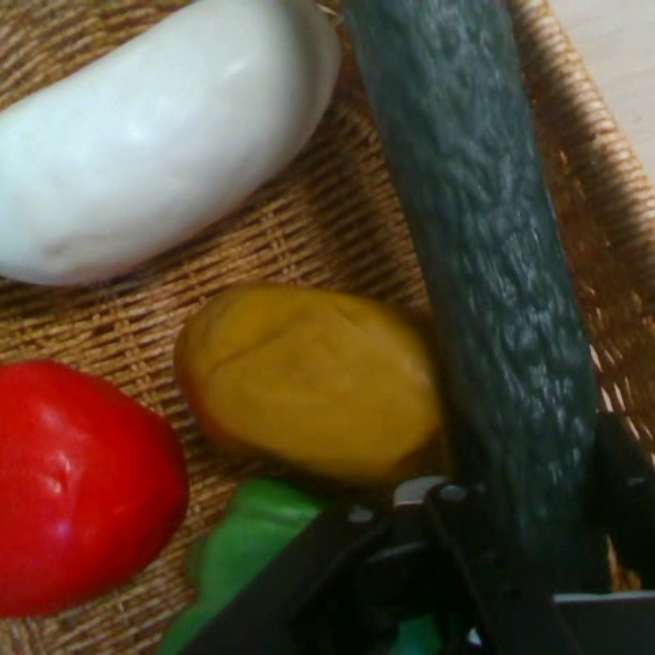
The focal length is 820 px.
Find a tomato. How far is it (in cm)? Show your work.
Location: (47, 485)
Endpoints: (66, 365), (66, 609)
Apparent size = 609 - 365 = 244 px
Physical size ≈ 6.6 cm
Depth = focal length * physical size / apparent size = 820 * 6.6 / 244 = 22.2 cm
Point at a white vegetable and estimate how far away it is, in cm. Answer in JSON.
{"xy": [135, 135], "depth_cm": 22.9}
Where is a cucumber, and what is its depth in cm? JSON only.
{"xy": [490, 273], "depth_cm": 15.9}
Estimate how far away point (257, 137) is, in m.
0.241
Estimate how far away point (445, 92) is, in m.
0.156
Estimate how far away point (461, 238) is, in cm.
16.0
